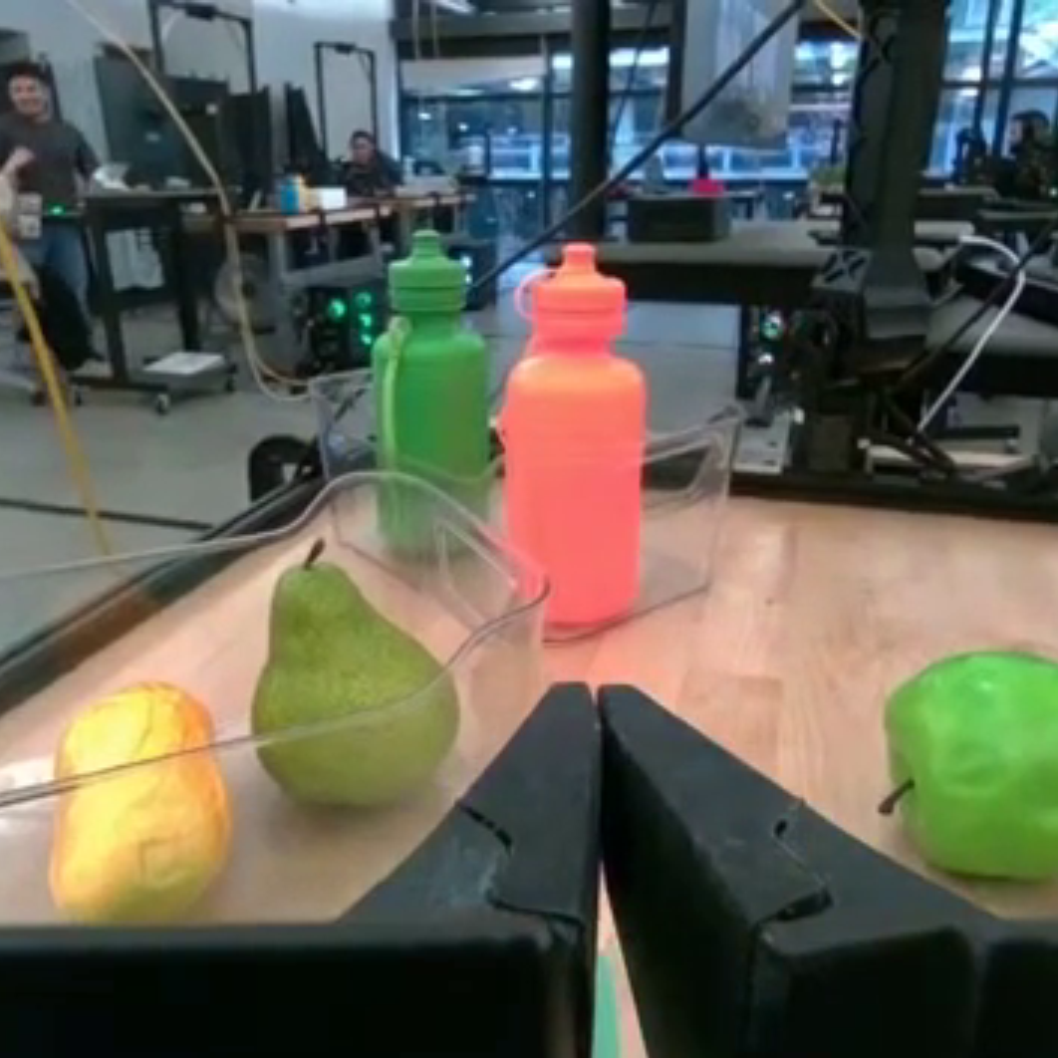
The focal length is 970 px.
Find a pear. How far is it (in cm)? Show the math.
Location: (354, 676)
Edge pixels: (270, 632), (418, 784)
Span in pixels = √((418 - 270)² + (784 - 632)²) = 212 px
Physical span ≈ 7.9 cm
Depth = focal length × physical span / span in pixels = 970 × 7.9 / 212 = 36.1 cm
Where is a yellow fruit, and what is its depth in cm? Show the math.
Location: (141, 847)
Edge pixels: (64, 803), (228, 803)
Span in pixels = 228 - 64 = 164 px
Physical span ≈ 5.2 cm
Depth = focal length × physical span / span in pixels = 970 × 5.2 / 164 = 30.8 cm
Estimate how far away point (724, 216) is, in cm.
117.2
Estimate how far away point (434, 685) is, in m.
0.348
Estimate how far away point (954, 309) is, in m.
1.067
